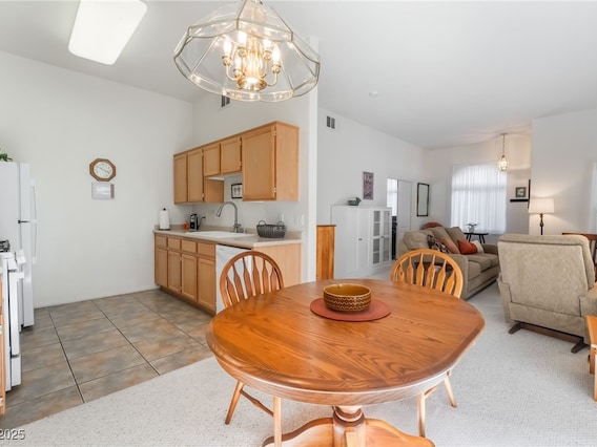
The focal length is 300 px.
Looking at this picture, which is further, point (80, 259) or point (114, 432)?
point (80, 259)

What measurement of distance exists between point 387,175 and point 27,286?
20.3ft

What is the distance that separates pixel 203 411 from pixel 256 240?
1.54 m

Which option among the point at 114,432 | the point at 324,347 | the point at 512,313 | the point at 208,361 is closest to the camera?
the point at 324,347

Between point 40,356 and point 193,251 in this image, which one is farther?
point 193,251

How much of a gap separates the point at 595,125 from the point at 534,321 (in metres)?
4.20

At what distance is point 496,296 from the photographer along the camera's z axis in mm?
4163

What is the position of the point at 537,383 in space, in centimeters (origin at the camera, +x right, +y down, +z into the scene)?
(166, 111, 204)

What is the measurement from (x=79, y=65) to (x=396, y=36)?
377cm

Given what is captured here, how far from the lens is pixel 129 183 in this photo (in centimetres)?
433

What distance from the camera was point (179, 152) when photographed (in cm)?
478

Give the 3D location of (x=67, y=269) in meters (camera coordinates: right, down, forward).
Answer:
(-2.97, 0.59, 3.87)

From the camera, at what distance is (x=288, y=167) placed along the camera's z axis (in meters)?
3.13

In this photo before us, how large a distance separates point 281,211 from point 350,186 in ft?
8.54

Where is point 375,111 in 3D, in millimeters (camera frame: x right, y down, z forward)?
(1350, -1950, 5164)

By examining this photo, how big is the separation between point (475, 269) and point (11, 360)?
4744 mm

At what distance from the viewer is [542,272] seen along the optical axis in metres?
2.62

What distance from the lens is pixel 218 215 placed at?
4459 mm

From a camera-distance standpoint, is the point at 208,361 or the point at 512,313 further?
the point at 512,313

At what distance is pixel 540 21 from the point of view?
8.82 feet

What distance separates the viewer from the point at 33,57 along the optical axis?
11.6ft

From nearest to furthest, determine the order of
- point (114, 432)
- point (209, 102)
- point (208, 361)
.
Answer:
point (114, 432) → point (208, 361) → point (209, 102)

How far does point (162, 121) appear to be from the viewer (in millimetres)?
4595
